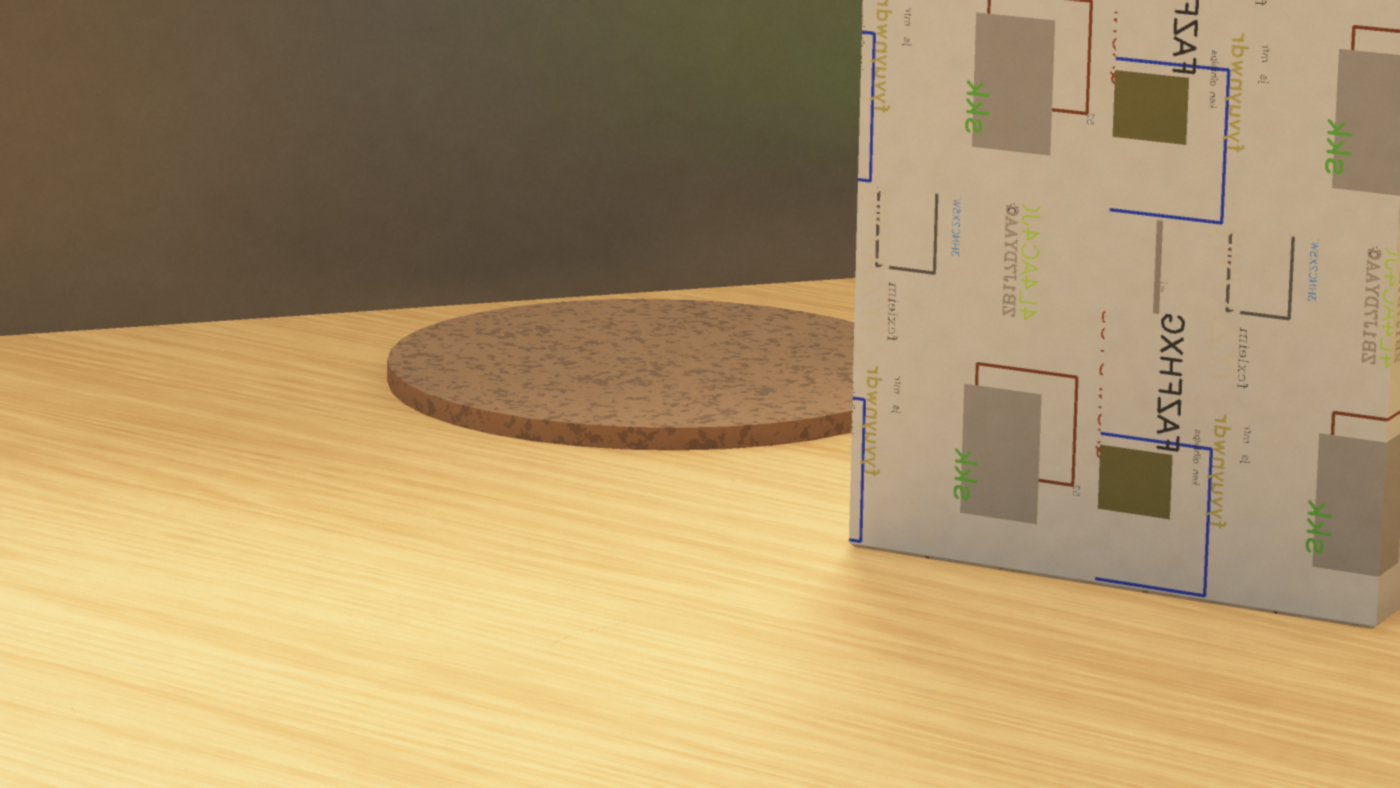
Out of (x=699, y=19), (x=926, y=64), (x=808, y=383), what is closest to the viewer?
(x=926, y=64)

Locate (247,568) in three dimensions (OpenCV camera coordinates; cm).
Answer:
(-7.0, 2.7, 71.2)

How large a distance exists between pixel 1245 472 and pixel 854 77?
22.9cm

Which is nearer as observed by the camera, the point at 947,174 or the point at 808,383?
the point at 947,174

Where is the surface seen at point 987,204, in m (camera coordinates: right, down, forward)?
(0.044, -0.029, 0.705)

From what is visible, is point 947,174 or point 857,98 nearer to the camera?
point 947,174

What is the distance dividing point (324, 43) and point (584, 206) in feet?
0.204

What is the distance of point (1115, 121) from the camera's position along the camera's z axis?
0.692m

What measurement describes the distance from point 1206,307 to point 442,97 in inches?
8.91

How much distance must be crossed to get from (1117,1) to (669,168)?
0.219 metres

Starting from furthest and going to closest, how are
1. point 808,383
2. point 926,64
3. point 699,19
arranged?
point 699,19, point 808,383, point 926,64

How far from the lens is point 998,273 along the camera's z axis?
706 millimetres

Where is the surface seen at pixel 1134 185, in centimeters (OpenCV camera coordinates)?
(6.5, -3.1, 69.3)

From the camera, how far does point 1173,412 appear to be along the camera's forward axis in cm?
69.7

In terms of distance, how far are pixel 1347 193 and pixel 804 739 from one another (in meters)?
0.119

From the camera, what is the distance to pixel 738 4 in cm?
89.2

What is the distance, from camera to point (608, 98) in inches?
34.94

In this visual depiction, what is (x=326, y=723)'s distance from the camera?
2.097ft

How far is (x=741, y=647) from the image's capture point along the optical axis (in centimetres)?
67.7

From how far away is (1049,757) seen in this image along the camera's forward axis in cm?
63.0

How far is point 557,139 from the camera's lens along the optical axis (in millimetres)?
886

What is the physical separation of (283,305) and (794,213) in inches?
4.11
